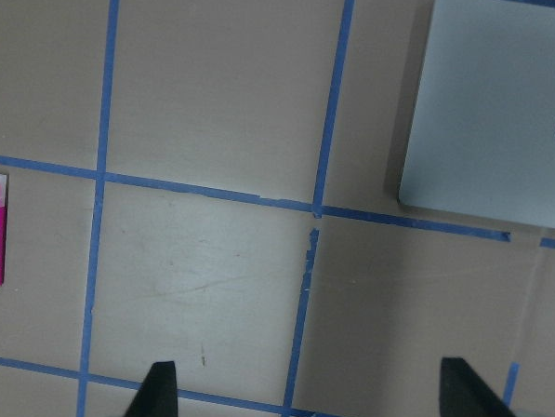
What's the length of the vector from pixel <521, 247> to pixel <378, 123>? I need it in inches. 8.0 in.
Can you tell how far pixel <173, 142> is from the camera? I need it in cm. 46.9 cm.
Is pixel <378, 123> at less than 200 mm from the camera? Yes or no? No.
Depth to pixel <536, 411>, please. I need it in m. 0.486 m.
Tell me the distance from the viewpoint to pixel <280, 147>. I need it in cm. 46.4 cm.
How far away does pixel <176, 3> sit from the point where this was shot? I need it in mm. 451 mm.
